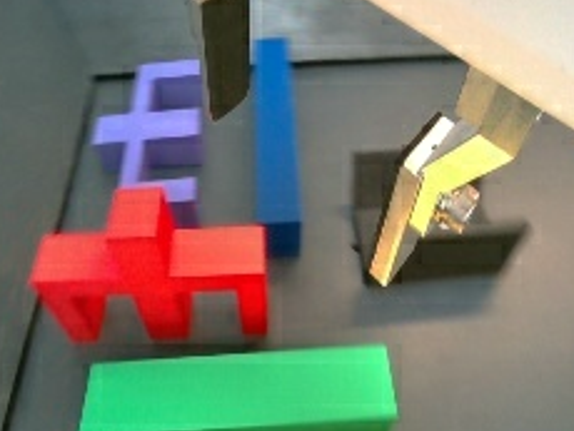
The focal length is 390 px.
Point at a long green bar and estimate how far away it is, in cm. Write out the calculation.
Pixel: (343, 394)
Opposite edges: (84, 410), (393, 391)
Span in the image = √((393 - 84)² + (410 - 391)²) = 310 px
True span ≈ 19.7 cm
Depth = focal length · true span / span in the image = 390 · 19.7 / 310 = 24.8 cm
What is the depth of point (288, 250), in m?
0.337
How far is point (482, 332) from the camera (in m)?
0.307
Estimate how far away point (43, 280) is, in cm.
25.5
